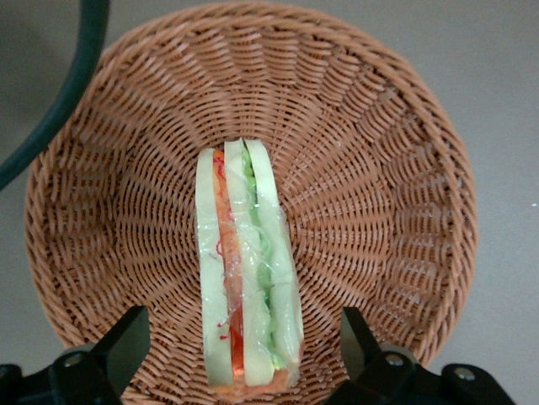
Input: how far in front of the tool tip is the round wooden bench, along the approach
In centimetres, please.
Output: Round wooden bench not found.
